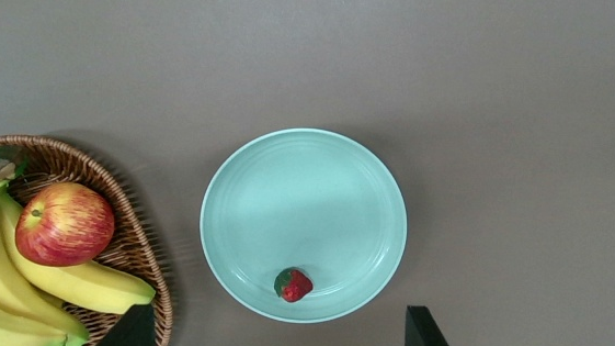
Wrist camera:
**Question:** If the arm picks up the apple and sets it down on the strawberry @ (291, 286), is its sideways motion in the image leftward?
**Answer:** no

**Question:** Seen from the camera, which direction should I sweep my arm to get from the apple over to the strawberry @ (291, 286): left or right?
**Answer:** right

**Question:** As a diptych made by cutting this image in two, which panel omits the part of the wicker basket @ (57, 160), right or left?
**Answer:** right

